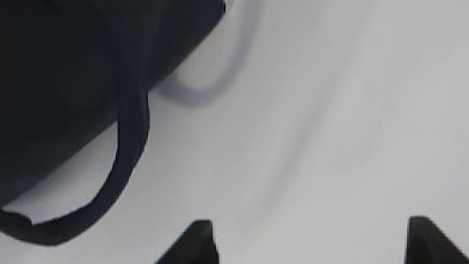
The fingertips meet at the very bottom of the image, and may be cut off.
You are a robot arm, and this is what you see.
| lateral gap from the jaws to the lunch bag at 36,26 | left 4.8 inches |
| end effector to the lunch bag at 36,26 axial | 6.9 inches |
